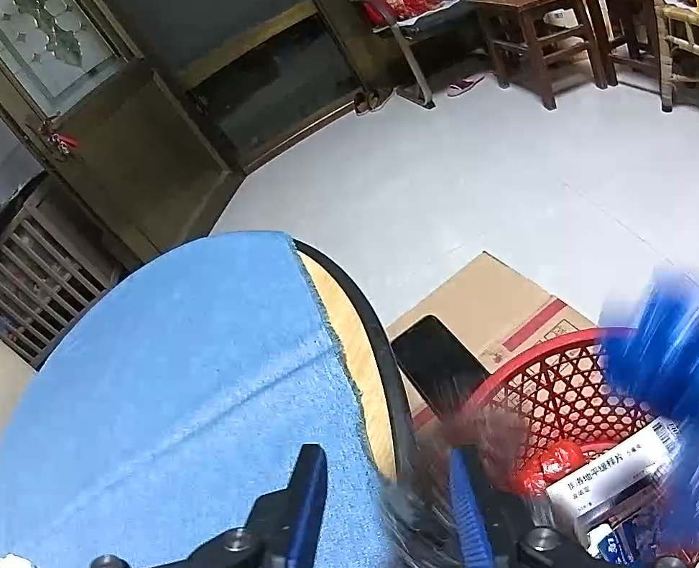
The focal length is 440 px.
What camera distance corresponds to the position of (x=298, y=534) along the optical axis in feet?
0.25

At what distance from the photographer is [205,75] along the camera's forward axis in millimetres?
2381

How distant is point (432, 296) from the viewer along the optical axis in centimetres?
57.8

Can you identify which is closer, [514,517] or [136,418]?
[514,517]

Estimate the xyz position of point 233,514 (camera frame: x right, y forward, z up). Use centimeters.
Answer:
(-9.5, 30.5, -17.7)

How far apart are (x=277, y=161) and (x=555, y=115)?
1609 millimetres

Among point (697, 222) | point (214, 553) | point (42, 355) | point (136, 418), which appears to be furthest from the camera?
point (42, 355)

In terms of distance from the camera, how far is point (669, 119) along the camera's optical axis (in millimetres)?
1300

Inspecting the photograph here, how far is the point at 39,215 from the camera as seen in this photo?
1759 millimetres

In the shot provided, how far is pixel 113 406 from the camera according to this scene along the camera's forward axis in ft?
1.64

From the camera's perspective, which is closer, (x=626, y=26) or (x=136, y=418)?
(x=136, y=418)

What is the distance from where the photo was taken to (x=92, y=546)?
354 mm

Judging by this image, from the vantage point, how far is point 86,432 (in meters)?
0.50

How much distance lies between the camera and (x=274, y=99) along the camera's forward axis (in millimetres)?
2669

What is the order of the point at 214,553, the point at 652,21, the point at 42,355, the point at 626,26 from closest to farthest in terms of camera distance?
the point at 214,553
the point at 652,21
the point at 626,26
the point at 42,355

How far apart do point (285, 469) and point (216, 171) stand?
8.047ft

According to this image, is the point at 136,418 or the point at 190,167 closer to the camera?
the point at 136,418

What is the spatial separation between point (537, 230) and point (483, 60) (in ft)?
5.35

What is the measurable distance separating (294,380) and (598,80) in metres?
2.00

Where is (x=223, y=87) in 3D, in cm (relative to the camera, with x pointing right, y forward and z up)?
(-79.8, 252.1, 124.8)

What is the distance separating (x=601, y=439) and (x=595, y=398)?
0.141 ft

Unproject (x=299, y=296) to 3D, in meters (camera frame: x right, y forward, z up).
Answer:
(-0.050, 0.443, -0.013)

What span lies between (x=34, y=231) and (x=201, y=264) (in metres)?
1.78
